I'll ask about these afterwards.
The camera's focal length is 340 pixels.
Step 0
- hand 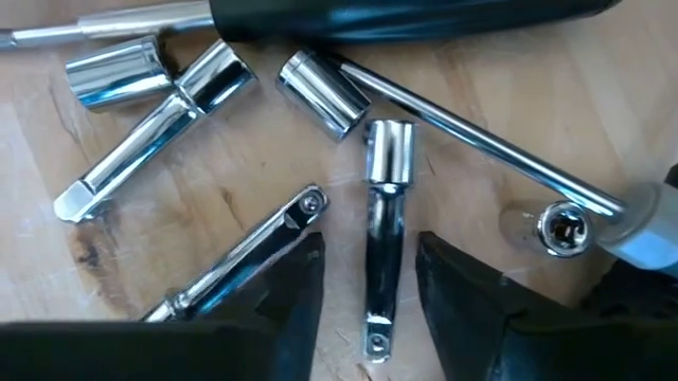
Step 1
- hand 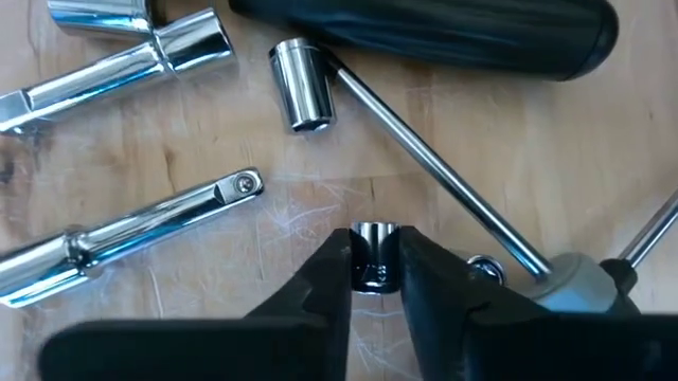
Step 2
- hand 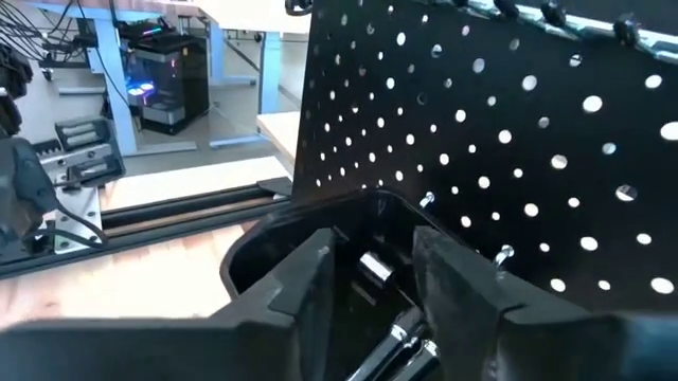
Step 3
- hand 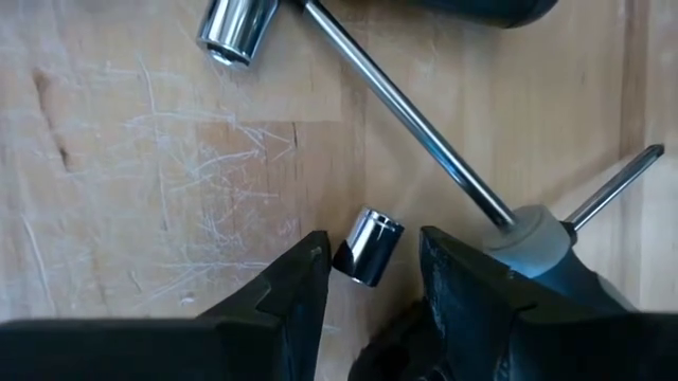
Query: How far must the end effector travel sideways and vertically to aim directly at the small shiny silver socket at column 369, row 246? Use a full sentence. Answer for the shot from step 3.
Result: Lining up the fingers on the small shiny silver socket at column 369, row 246 means moving them 0.1 centimeters left and 0.3 centimeters up.
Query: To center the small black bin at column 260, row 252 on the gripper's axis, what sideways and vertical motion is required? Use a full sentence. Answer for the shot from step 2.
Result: For a straight-on approach to the small black bin at column 260, row 252, shift the end effector 4.8 centimeters left and 3.2 centimeters down.
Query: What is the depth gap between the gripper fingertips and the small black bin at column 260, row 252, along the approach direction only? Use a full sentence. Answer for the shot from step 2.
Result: For the fingertips to be even with the small black bin at column 260, row 252, the arm must advance 5.1 centimeters.
